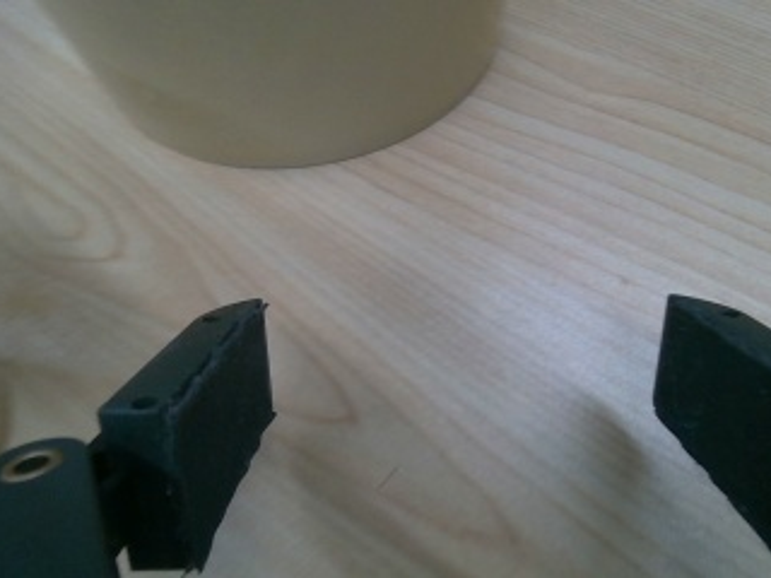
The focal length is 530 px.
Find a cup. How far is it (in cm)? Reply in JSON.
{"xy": [261, 83], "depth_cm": 12.0}
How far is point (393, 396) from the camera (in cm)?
11.5
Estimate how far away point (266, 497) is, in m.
0.10
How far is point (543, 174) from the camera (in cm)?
14.4
